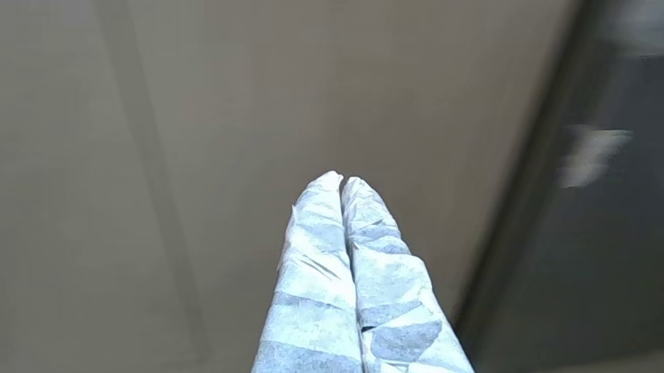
What is the distance between the camera and the point located at 11,168, in inches? Roughly is fine.
25 inches, roughly.
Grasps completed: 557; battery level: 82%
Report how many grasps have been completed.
557 grasps have been completed.
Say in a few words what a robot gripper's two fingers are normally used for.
Grasping and holding objects
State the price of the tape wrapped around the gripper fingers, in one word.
Unknown
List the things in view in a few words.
Two wrapped gripper fingers, beige-brown surface, dark blurry area
